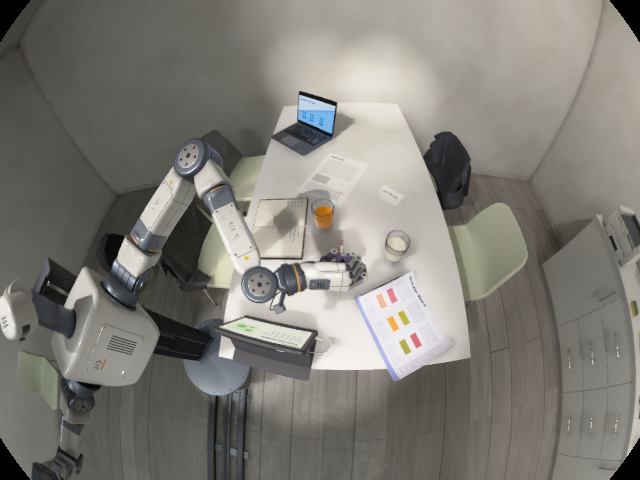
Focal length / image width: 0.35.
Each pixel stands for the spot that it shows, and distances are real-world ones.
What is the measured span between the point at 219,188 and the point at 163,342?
0.801m

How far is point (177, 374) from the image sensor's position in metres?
1.205

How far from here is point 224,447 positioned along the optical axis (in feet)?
3.011

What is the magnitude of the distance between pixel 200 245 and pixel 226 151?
71.5 centimetres

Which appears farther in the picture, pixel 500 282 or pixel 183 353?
pixel 183 353

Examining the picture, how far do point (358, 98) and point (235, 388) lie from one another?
2.069 m

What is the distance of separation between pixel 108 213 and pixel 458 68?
428.4 centimetres

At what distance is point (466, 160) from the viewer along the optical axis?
39.24 inches

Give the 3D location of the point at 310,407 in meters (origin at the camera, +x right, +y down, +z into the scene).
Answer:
(-0.057, 0.997, 1.093)

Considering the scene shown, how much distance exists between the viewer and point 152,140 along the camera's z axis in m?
1.737

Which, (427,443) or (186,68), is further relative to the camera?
(186,68)

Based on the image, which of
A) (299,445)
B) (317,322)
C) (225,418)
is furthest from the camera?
(225,418)

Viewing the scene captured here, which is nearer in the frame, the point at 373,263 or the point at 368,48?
the point at 373,263

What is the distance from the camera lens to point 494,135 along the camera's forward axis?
1.526 meters

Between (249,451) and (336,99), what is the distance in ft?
8.314

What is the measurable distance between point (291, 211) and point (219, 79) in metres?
1.366

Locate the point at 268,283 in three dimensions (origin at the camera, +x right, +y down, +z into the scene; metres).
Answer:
(-0.093, 0.078, 0.396)

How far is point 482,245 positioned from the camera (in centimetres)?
99.9

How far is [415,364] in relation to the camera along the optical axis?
1.820 ft

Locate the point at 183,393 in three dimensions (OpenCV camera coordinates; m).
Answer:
(-0.960, 1.080, 1.132)

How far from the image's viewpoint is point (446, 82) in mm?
1235

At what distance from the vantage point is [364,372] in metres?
1.183

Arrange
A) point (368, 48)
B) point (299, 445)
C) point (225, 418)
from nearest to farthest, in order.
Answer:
1. point (299, 445)
2. point (225, 418)
3. point (368, 48)
